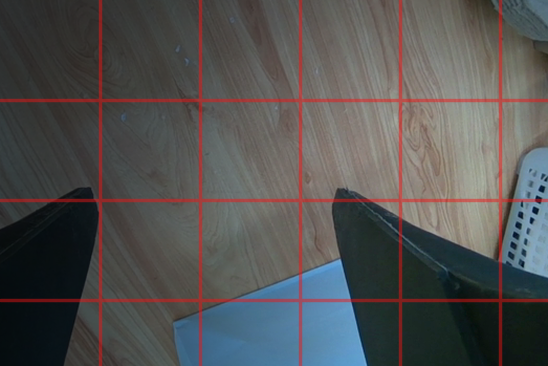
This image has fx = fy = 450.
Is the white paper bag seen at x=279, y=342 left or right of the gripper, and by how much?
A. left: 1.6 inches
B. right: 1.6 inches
B.
